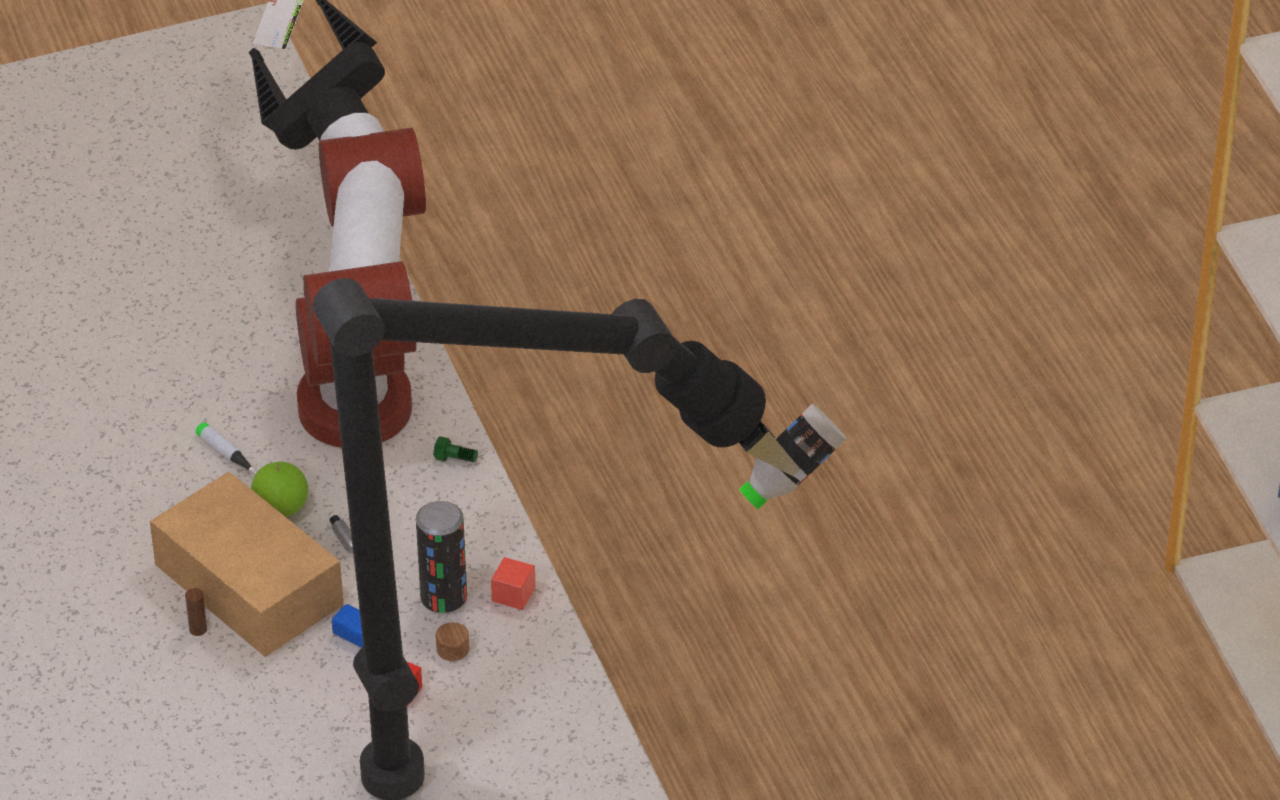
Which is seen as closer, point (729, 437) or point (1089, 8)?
point (729, 437)

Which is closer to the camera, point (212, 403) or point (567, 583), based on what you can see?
point (212, 403)

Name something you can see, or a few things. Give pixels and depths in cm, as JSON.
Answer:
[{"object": "cylinder", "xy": [452, 641], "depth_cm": 458.6}, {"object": "box", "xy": [247, 563], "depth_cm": 460.8}]

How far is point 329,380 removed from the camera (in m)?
4.780

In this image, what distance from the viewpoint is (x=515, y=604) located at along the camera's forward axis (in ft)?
15.260

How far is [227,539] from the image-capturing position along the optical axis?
15.205 ft

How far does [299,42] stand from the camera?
21.477 feet

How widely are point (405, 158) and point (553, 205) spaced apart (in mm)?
1418

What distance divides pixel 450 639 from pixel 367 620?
32.1 cm

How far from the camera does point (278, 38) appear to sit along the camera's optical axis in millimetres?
5048

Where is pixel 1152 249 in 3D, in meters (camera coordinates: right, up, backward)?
(0.766, 0.225, -6.188)

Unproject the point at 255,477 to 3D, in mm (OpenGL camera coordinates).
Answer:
(-440, -89, -4738)

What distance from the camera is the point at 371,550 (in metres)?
4.197

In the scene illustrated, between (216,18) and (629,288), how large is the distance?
3.131 ft

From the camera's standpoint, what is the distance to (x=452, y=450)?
4.812 meters

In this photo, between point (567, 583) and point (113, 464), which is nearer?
point (113, 464)

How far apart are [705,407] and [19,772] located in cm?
86.5

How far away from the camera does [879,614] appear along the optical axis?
18.553 feet
